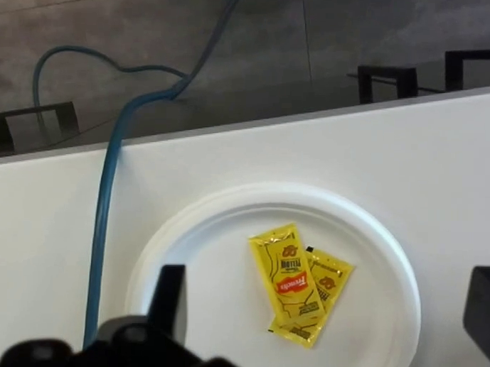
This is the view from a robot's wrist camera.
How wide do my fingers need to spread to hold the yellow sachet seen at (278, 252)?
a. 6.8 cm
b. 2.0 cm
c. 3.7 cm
c.
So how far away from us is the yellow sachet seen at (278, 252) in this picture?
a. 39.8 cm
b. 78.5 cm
a.
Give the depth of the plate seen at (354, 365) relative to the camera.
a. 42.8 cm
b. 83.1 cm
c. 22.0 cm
a.
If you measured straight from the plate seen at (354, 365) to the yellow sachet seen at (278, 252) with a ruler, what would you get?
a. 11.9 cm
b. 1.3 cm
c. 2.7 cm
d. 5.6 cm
a.
